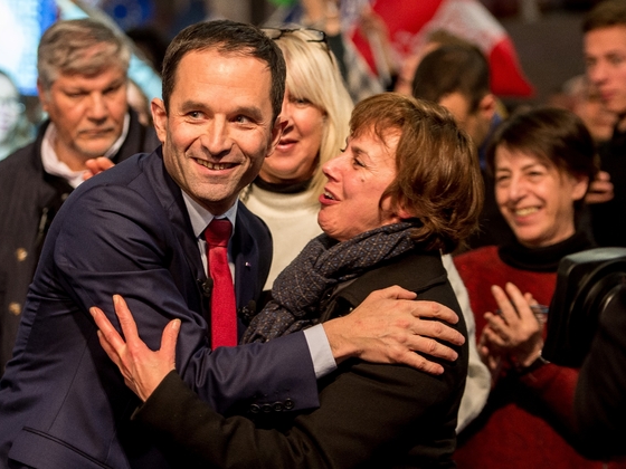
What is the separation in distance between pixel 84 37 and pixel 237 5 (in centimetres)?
877

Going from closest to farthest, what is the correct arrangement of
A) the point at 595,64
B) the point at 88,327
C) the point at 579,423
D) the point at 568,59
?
the point at 579,423
the point at 88,327
the point at 595,64
the point at 568,59

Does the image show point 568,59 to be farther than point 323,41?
Yes

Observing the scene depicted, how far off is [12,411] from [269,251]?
0.98 meters

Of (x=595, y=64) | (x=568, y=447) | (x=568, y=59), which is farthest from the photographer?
(x=568, y=59)

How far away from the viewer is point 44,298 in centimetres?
241

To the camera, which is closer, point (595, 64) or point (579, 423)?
point (579, 423)

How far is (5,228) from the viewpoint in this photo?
11.3 feet

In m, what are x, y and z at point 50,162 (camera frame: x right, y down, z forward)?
(-1.02, -0.28, 3.58)

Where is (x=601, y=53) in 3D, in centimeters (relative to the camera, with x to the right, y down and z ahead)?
(148, -93, 477)

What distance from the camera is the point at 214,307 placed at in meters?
2.54

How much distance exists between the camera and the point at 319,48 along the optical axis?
3.34m

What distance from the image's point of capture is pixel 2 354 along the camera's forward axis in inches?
133

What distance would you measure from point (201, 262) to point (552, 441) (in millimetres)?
1378

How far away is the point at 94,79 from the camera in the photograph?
3.66 m

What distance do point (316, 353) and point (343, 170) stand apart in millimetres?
576

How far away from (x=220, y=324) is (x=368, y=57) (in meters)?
4.72

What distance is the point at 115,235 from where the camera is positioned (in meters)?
2.30

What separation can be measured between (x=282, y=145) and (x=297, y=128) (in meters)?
0.08

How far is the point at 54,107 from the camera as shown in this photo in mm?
3648

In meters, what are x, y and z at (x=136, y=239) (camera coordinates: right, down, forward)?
(-0.44, 0.01, 2.32)

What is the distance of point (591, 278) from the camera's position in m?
2.57

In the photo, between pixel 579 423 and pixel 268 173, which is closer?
pixel 579 423
